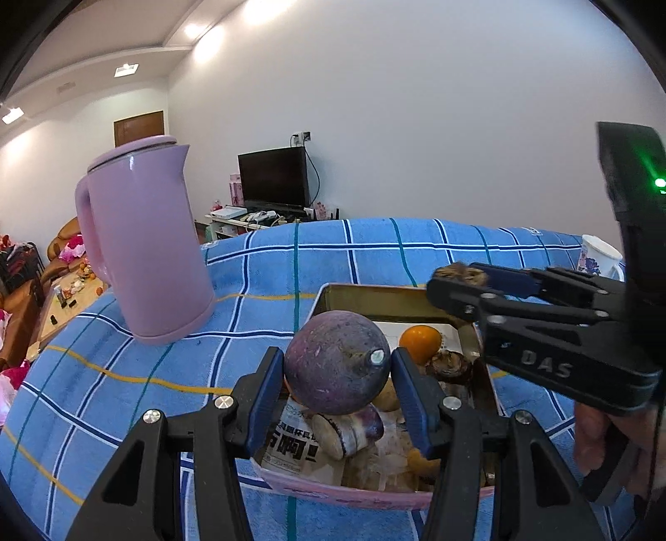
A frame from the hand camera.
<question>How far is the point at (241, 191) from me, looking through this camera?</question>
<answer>2168 millimeters</answer>
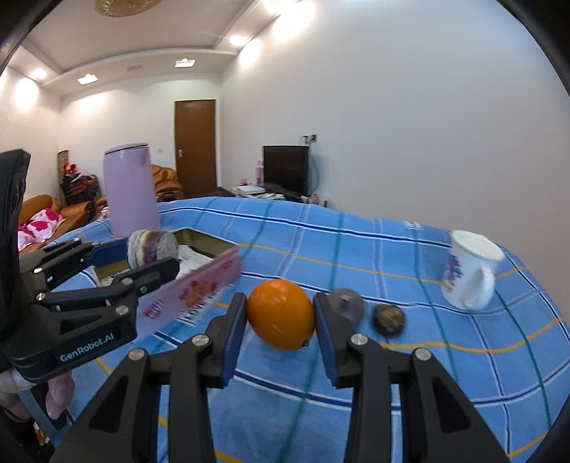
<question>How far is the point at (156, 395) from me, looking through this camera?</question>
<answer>58 millimeters</answer>
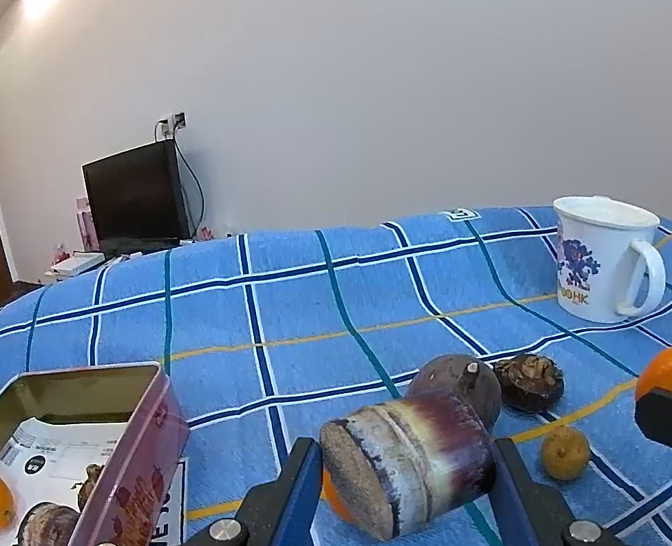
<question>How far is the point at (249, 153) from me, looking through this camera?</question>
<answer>1630 millimeters</answer>
